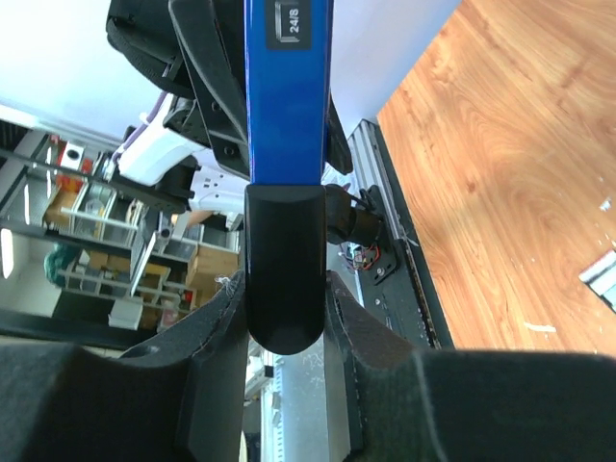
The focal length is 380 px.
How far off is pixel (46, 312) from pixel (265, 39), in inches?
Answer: About 216.2 inches apart.
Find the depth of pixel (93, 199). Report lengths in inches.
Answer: It's roughly 173.3 inches from the lens.
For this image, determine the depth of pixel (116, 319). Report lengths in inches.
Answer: 191.0 inches, roughly.
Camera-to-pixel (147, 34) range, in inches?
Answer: Its depth is about 10.7 inches.
